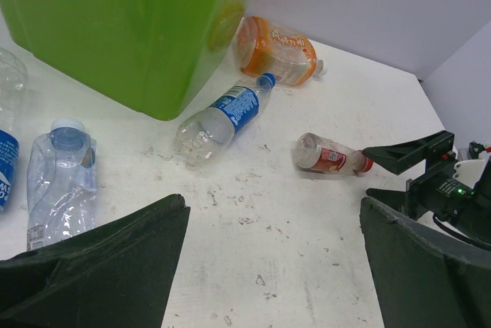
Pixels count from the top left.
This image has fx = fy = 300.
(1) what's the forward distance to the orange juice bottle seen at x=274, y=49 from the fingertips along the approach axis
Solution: About 41.3 cm
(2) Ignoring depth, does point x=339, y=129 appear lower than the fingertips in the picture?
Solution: No
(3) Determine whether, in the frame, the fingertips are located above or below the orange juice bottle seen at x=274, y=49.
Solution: Below
